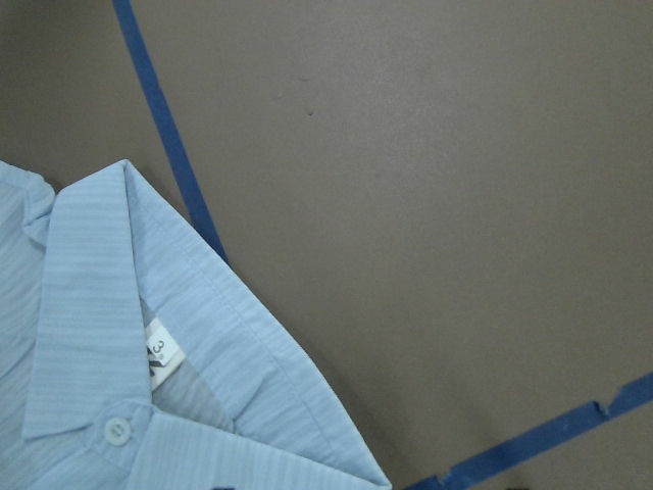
Looking through the camera, point (x=308, y=444) is about 0.193 m away.
The depth at point (x=268, y=265) is 0.228 m.
The distance of point (x=308, y=444) from point (x=433, y=166) is about 0.142 m.
Point (x=179, y=276) sits 0.224 m from the camera.
From where the picture was taken, point (x=20, y=404) is about 0.216 m away.
